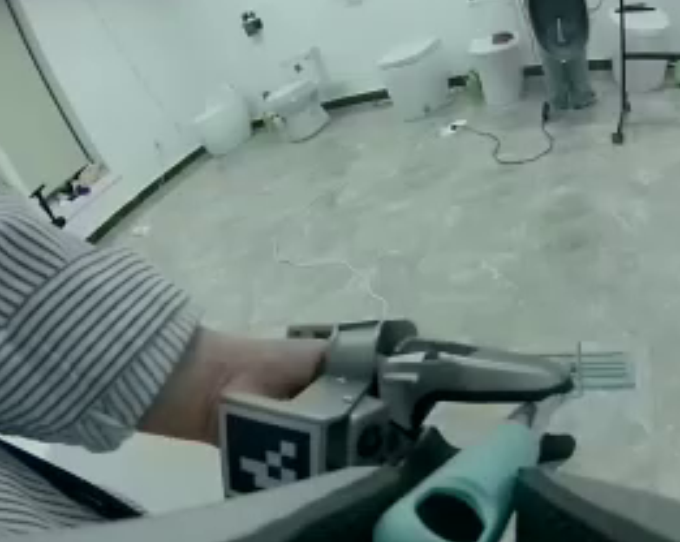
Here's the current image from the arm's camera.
Q: Estimate the camera's range to the handle at pixel (x=452, y=519). [metres] Roughly is fine. Format: JSON
A: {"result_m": 0.1}
Q: Quick one: depth of the point at (x=134, y=22), in metres? Roughly is fine. Format: JSON
A: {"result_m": 3.8}
Q: Tell me if the point at (x=642, y=9) is farther away than the point at (x=605, y=204). Format: JSON
A: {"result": true}
